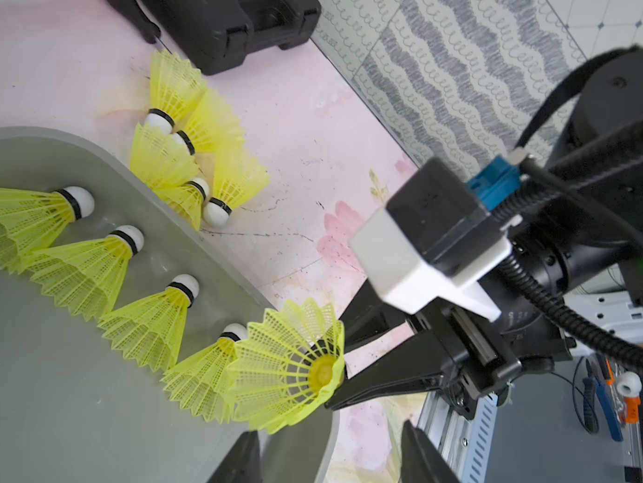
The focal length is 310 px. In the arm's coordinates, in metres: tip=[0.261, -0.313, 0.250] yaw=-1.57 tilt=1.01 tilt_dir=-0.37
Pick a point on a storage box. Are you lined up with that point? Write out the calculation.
Storage box: at (13, 410)
Going straight down, the gripper lands at: (201, 438)
Error right in the image ≈ -0.132 m
Error up in the image ≈ 0.018 m
Image right, in the arm's axes = (cos(yaw), sin(yaw)) = (cos(-1.57), sin(-1.57)) = (0.001, -1.000)
Image up, in the arm's axes = (-sin(yaw), cos(yaw)) = (1.000, 0.001)
Move = error right × image right + error up × image up = -0.132 × (0.001, -1.000) + 0.018 × (1.000, 0.001) = (0.018, 0.132) m
Goal = tip + move = (0.261, -0.313) + (0.018, 0.132) = (0.279, -0.181) m
Length of the move = √(0.018² + 0.132²) = 0.133 m
Lined up (within 0.02 m)? 0.133 ≥ 0.02, so no
